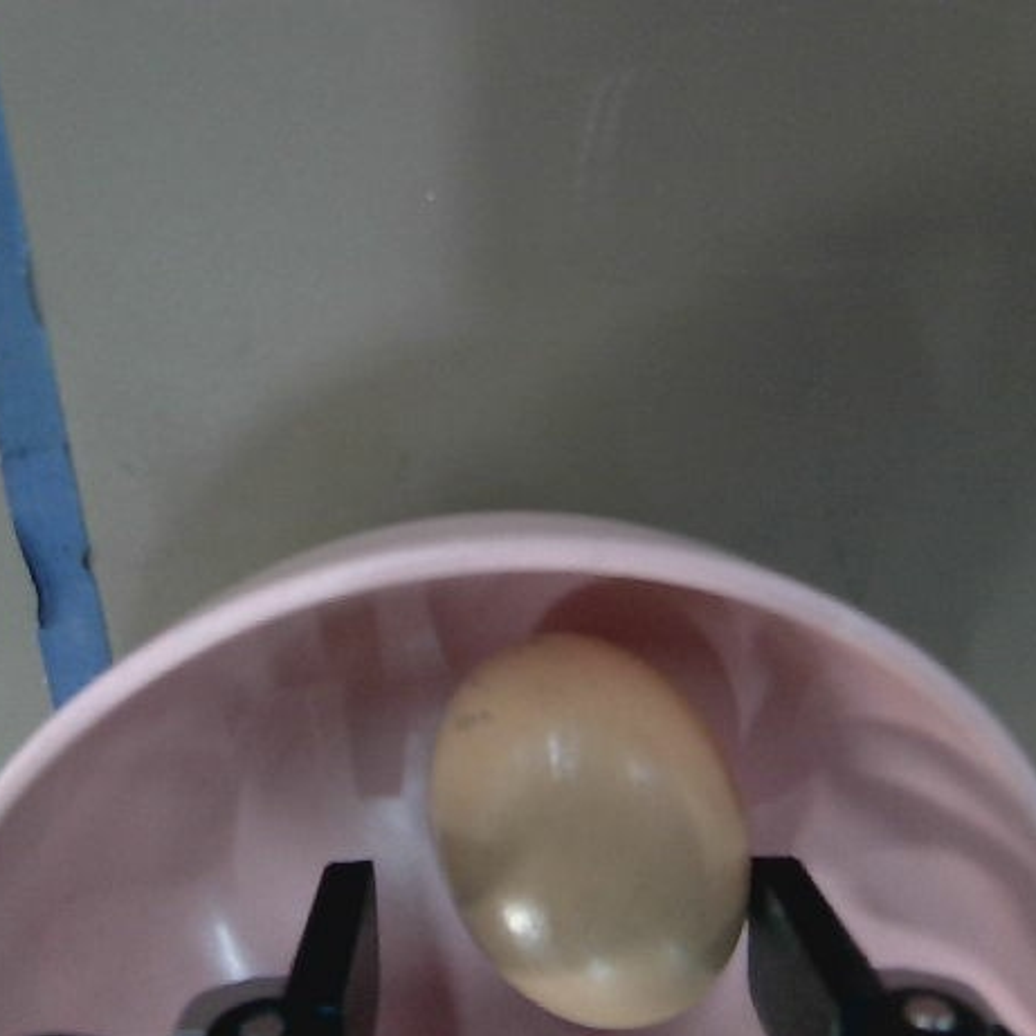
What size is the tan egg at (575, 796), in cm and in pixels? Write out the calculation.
Physical span ≈ 5.1 cm
Opposite edges: (516, 648), (664, 1020)
Apparent span = √((664 - 516)² + (1020 - 648)²) = 400 px
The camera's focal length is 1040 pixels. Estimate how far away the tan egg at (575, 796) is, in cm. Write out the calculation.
Distance from the camera = focal length × physical span / apparent span = 1040 × 5.1 / 400 = 13.3 cm
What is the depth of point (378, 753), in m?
0.156
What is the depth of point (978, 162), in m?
0.142
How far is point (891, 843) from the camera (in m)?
0.139
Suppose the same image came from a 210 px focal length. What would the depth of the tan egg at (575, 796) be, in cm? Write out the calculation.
Distance from the camera = focal length × physical span / apparent span = 210 × 5.1 / 400 = 2.7 cm
